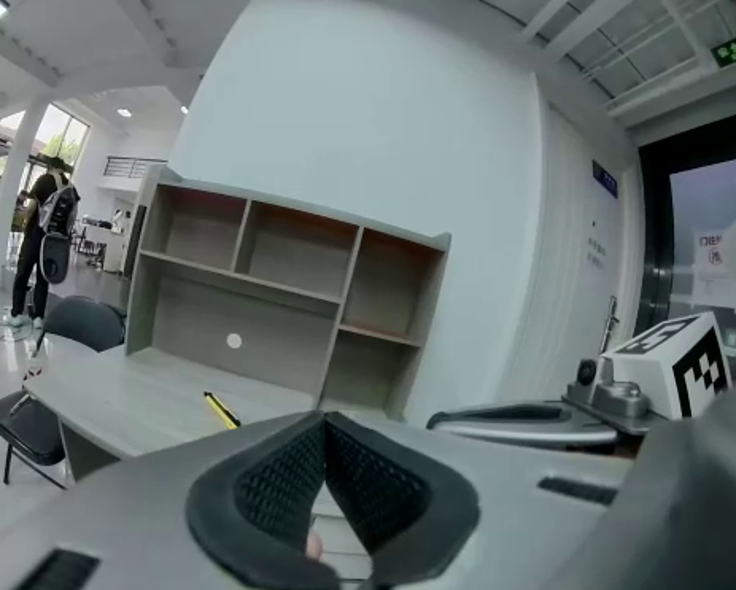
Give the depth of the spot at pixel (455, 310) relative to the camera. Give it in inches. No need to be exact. 33
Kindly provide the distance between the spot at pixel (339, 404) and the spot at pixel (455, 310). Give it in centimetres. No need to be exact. 51
